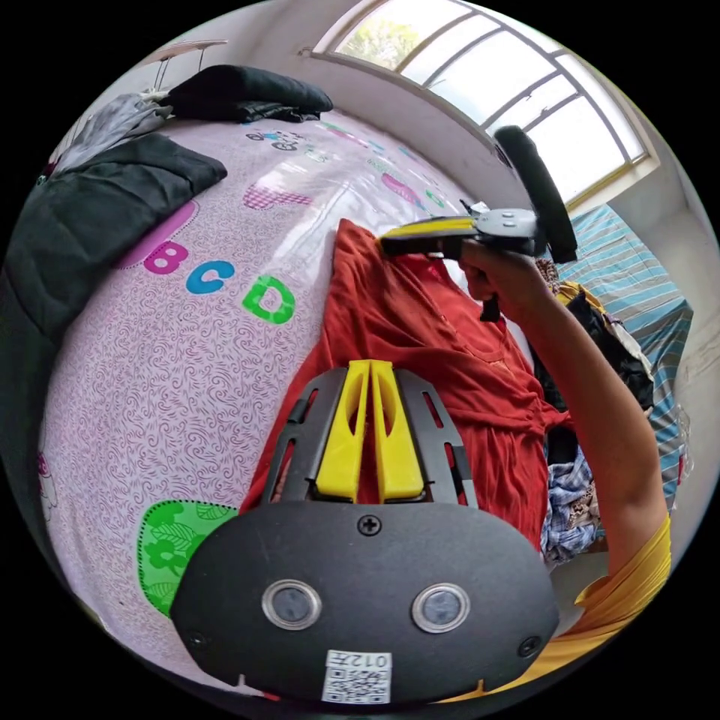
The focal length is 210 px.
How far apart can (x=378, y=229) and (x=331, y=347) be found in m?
0.31

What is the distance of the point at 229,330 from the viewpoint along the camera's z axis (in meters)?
0.17

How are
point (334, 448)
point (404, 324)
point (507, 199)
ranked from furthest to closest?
point (507, 199)
point (404, 324)
point (334, 448)

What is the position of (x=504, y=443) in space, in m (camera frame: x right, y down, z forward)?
(0.271, 0.148, 0.330)

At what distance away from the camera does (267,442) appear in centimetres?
16.4

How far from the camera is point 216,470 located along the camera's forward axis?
0.13m

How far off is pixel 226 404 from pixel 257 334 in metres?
0.07

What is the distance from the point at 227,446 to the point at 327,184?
500 mm

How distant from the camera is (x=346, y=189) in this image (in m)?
0.38

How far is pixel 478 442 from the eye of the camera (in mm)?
300

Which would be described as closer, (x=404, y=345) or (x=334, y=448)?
(x=334, y=448)

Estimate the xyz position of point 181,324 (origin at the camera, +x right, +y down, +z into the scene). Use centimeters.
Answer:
(-16.4, -3.7, 14.9)

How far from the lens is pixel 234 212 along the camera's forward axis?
22.5 cm

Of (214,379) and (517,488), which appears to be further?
(517,488)

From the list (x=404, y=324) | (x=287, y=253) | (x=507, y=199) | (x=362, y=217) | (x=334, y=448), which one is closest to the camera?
(x=334, y=448)

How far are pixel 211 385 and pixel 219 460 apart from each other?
0.06 metres

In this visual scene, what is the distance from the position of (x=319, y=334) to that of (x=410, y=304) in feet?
0.52

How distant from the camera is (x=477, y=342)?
401 millimetres

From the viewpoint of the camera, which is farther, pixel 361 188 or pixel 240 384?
pixel 361 188

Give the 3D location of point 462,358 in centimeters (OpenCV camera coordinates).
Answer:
(16.3, -1.2, 31.9)

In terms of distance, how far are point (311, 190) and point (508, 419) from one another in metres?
0.59

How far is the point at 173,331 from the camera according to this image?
0.14 metres

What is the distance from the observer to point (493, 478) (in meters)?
0.29
